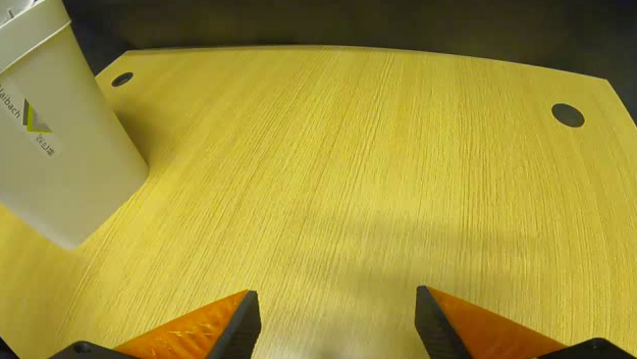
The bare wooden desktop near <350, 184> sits 13.4 in from the camera.
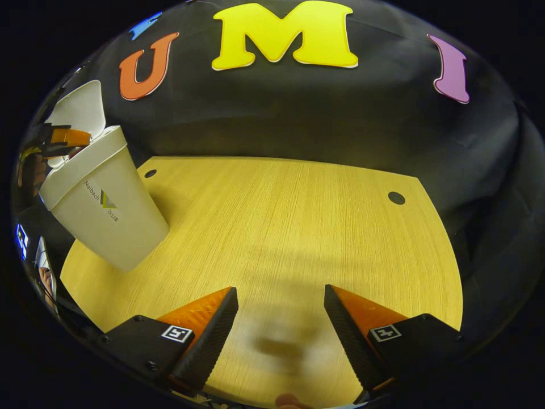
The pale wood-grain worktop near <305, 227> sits 14.3 in from the camera.
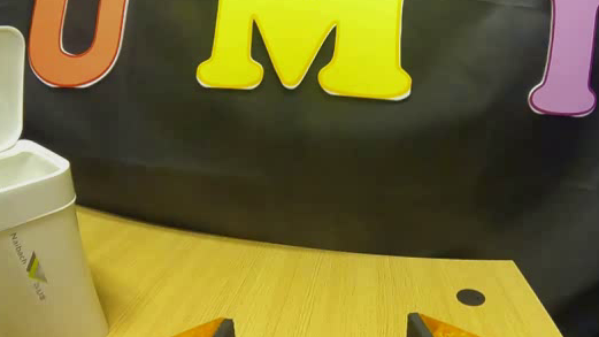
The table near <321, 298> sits 22.0 in from the camera.
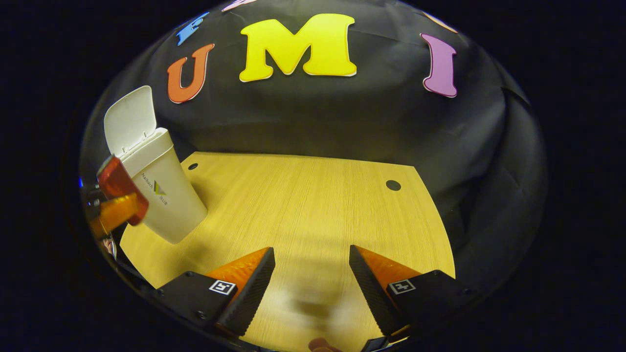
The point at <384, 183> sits 18.8 in from the camera.
